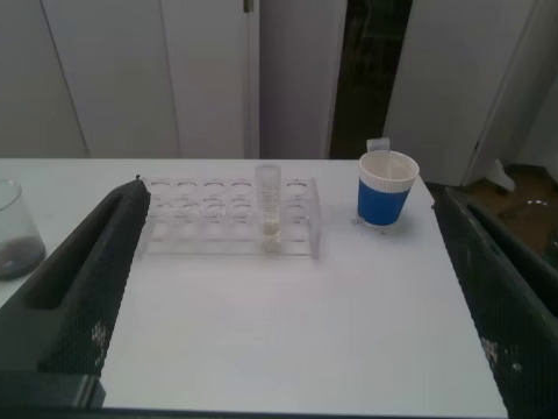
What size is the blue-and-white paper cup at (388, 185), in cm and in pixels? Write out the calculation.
Physical size ≈ 10.1 cm
Edge pixels: (387, 225), (389, 152)
Size in pixels = √((389 - 387)² + (225 - 152)²) = 73 px
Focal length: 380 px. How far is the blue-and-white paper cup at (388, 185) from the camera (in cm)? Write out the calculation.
Distance from the camera = focal length · physical size / size in pixels = 380 · 10.1 / 73 = 52.6 cm
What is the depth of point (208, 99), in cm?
126.7
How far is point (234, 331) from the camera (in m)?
0.410
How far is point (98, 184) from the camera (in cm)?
63.0
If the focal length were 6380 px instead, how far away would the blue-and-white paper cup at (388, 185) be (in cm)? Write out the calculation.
Distance from the camera = focal length · physical size / size in pixels = 6380 · 10.1 / 73 = 882.7 cm
